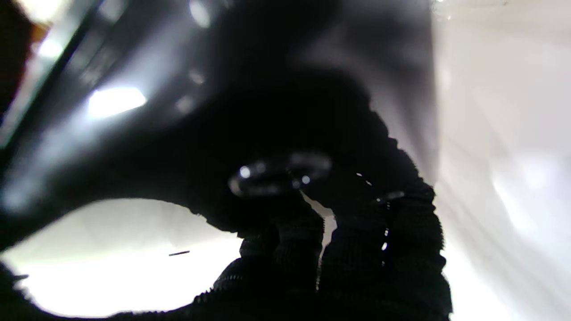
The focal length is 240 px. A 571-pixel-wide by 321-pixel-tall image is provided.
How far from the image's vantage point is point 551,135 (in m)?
0.086

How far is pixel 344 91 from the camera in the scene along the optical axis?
13.8 cm

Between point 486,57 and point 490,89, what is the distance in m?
0.016

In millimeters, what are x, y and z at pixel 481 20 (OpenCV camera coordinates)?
(96, -70, 116)

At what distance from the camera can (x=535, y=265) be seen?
9.5 cm

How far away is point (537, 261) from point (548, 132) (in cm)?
5.1

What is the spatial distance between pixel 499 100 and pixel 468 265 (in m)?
0.093

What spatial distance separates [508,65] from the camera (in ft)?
0.336

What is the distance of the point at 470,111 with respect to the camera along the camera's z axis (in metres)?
0.129

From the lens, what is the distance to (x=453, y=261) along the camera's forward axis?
0.154m

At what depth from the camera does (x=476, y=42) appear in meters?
0.120

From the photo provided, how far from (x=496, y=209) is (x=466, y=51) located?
0.083m

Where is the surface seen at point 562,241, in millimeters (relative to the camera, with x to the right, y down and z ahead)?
(99, 27, 84)

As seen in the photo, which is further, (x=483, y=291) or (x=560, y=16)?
(x=483, y=291)

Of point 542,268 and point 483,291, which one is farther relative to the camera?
point 483,291

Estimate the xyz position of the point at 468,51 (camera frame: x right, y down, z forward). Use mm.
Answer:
(98, -60, 127)

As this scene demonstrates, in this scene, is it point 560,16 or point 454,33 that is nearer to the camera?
point 560,16

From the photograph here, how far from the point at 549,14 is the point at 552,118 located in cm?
3.7

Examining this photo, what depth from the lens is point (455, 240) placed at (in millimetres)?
150

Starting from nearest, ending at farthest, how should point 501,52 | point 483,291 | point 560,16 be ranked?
point 560,16
point 501,52
point 483,291

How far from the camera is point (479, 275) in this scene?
12.9cm

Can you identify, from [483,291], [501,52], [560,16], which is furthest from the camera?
[483,291]
